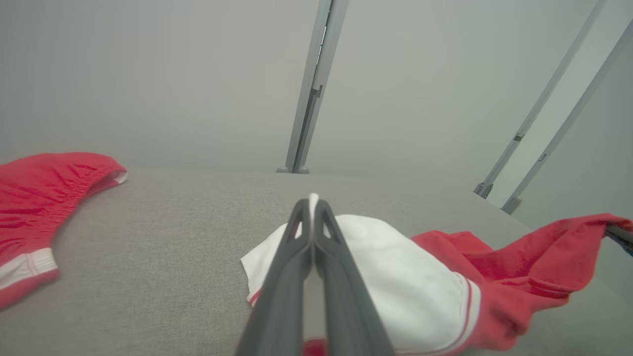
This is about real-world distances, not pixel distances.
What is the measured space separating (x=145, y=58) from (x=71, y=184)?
36.1 centimetres

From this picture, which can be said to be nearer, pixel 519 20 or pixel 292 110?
pixel 292 110

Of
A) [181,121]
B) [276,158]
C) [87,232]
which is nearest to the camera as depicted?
[87,232]

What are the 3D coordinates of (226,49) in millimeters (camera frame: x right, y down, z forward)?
(-206, -320, 541)

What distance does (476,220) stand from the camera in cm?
50.4

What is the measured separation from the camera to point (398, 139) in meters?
0.864

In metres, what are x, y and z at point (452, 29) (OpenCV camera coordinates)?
(0.403, -0.481, 0.700)

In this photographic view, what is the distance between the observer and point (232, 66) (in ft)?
1.854

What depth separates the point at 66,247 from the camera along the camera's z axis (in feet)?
0.719

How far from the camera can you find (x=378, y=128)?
809mm

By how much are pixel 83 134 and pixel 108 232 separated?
0.458 metres

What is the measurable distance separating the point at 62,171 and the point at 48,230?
0.107 meters

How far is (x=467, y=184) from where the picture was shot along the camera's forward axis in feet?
3.749

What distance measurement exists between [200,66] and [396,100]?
1.869ft

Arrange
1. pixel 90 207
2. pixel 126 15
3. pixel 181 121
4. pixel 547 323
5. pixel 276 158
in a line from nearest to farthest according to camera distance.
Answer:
1. pixel 90 207
2. pixel 547 323
3. pixel 126 15
4. pixel 181 121
5. pixel 276 158

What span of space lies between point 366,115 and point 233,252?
0.640 meters

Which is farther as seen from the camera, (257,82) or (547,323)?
(257,82)

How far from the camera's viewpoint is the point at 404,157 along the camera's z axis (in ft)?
3.029

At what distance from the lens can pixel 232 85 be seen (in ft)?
1.927

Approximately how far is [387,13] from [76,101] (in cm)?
76.3

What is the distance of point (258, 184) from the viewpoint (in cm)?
41.2

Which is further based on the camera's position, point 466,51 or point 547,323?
point 466,51

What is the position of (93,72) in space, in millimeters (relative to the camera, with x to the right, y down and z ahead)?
(-462, -244, 476)
